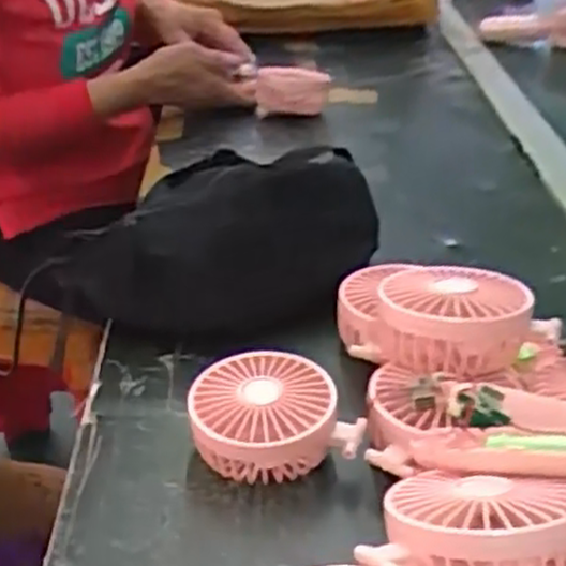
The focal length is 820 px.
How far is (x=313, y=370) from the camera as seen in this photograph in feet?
1.697

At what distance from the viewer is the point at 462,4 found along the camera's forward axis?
5.503 ft

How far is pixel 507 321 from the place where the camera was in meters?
0.502

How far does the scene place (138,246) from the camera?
62.9cm

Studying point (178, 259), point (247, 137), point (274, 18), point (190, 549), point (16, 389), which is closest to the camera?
point (190, 549)

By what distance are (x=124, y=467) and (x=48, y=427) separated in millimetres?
1155

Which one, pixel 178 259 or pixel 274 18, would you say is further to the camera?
pixel 274 18

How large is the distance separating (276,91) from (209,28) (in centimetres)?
12.4

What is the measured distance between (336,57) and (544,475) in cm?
95.0

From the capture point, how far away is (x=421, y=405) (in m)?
0.495

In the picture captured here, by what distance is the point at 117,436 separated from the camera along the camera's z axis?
1.756 feet

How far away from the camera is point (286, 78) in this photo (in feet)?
3.350

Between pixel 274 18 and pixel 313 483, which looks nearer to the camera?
pixel 313 483

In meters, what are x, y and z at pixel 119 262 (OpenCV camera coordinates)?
(-0.127, -0.016, 0.638)

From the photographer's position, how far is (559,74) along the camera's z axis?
1298mm

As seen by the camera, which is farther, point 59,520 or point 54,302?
point 54,302

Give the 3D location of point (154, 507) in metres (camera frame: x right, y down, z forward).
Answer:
(-0.076, 0.133, 0.475)

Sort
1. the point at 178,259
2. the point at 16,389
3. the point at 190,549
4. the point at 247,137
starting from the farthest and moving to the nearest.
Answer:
the point at 16,389 > the point at 247,137 > the point at 178,259 > the point at 190,549

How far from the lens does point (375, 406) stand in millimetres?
497

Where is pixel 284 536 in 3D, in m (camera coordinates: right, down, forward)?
(0.001, 0.145, 0.465)

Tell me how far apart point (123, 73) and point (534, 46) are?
2.082 feet

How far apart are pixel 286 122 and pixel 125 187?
0.216 m

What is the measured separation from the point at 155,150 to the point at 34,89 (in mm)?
153
